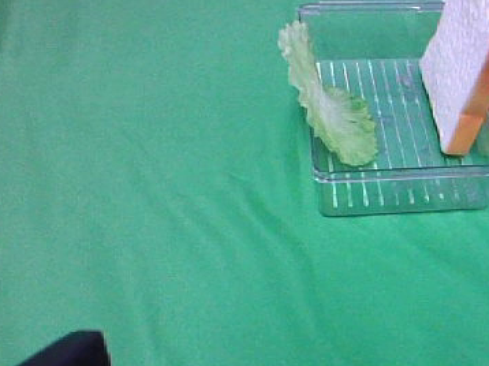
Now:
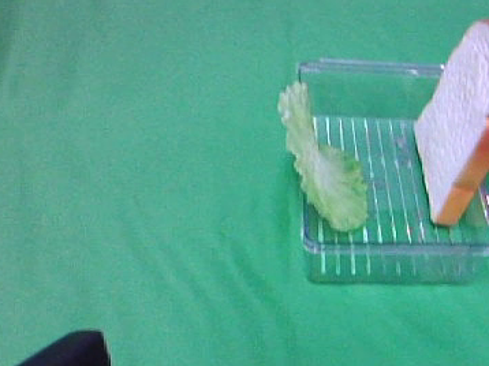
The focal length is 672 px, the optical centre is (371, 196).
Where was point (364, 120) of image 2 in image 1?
[368, 62]
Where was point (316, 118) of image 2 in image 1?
[319, 62]
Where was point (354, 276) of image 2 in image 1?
[367, 208]
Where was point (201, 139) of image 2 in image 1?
[205, 89]
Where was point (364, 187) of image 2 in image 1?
[371, 125]
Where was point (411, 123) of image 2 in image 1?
[416, 61]
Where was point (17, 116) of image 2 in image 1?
[21, 78]
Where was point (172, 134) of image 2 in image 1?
[176, 85]
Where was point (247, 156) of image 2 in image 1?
[253, 101]
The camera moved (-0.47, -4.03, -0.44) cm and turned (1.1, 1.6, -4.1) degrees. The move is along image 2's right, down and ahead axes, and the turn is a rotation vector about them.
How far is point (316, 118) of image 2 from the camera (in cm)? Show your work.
In image 1: (319, 62)
Lens distortion: small
Corrected for the turn = (319, 62) rotated by (-1.1, -1.6, 4.1) degrees = (310, 71)
Disparity in y = 71 - 118 = -47 px
Pixels from centre = 71 - 196 = -125 px
Depth = (focal length × move down - pixels from centre × move ahead) / disparity = (672 × (-4.03) - (-125) × (-0.44)) / (-47) = (-2708.16 - 55) / (-47) = -2763.16 / (-47) = 58.8 cm
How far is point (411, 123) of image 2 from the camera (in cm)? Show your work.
In image 1: (416, 61)
Lens distortion: small
Corrected for the turn = (416, 61) rotated by (-1.1, -1.6, 4.1) degrees = (406, 77)
Disparity in y = 77 - 123 = -46 px
Pixels from centre = 77 - 196 = -119 px
Depth = (focal length × move down - pixels from centre × move ahead) / disparity = (672 × (-4.03) - (-119) × (-0.44)) / (-46) = (-2708.16 - 52.36) / (-46) = -2760.52 / (-46) = 60.0 cm
